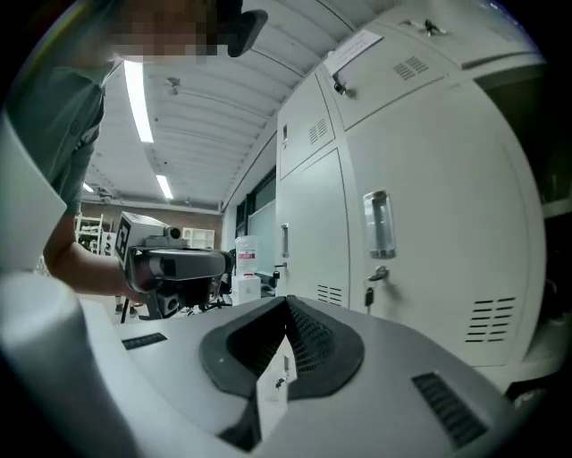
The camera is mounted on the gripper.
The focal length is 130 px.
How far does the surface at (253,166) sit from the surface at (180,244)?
2.31 meters.
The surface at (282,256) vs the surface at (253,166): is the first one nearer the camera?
Yes.
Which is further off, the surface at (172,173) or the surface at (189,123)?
The surface at (172,173).
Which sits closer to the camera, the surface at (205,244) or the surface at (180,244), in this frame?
The surface at (180,244).
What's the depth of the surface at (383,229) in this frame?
0.19 meters.
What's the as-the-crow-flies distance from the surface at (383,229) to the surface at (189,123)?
2.39 meters.
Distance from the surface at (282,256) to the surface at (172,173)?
3.42 meters.
